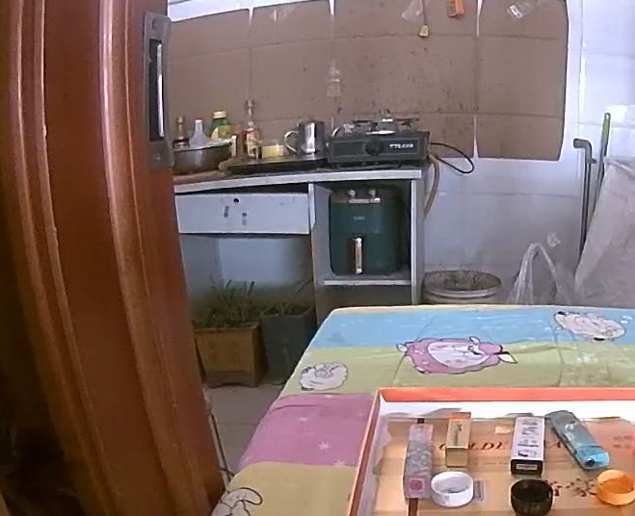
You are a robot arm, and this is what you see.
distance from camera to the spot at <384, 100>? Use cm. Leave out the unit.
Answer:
227.3
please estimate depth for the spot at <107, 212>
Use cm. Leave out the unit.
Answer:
32.7
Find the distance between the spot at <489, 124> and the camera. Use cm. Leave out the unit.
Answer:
219.6
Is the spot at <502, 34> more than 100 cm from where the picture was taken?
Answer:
yes
